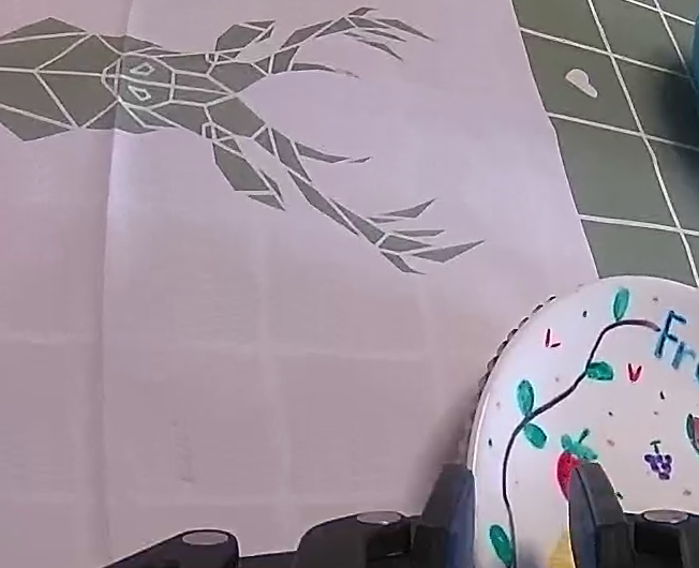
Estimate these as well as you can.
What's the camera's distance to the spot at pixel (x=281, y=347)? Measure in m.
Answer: That's 0.208 meters.
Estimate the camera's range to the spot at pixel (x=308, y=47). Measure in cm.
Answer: That's 26.7 centimeters.
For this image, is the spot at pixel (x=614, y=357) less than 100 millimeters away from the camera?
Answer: no
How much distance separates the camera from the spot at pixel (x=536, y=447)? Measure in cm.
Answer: Looks like 17.8 centimeters.
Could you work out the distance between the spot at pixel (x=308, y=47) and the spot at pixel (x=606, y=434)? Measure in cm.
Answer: roughly 16.1 centimeters
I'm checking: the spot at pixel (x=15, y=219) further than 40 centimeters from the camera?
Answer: no
